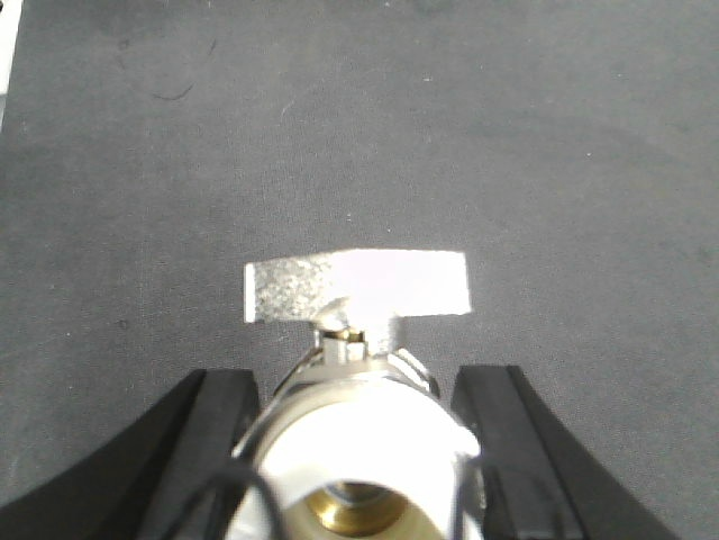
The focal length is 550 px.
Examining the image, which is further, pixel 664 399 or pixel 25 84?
pixel 25 84

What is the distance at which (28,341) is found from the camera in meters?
0.421

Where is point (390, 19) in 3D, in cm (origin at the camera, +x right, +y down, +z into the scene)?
(4.2, -21.5, 53.2)

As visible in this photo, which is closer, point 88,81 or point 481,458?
point 481,458

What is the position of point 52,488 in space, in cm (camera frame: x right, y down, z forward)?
(-4.0, 3.3, 7.7)

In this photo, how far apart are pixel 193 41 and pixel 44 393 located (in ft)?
1.123

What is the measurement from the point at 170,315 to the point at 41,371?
10.2 cm

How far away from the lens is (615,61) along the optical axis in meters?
0.591

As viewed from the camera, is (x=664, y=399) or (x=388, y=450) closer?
(x=388, y=450)

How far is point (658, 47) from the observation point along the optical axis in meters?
0.598

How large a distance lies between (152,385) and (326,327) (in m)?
0.377

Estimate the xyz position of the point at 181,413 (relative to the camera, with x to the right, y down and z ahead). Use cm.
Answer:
(-2.9, 2.9, 9.7)

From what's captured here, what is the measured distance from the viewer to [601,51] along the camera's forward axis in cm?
59.8

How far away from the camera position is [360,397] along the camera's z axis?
0.307 feet

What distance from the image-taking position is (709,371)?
43.3 centimetres

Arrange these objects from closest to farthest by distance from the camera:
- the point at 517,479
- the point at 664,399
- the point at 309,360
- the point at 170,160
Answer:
the point at 517,479 → the point at 309,360 → the point at 664,399 → the point at 170,160

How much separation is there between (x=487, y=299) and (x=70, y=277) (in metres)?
0.354

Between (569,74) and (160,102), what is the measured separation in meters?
0.412

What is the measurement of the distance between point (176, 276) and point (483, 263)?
0.268m

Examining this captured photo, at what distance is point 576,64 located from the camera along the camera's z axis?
59.0cm

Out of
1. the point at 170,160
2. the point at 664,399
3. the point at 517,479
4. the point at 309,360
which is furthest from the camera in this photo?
the point at 170,160

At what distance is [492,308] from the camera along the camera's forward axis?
46.2 centimetres

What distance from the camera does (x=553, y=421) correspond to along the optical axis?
9.5cm
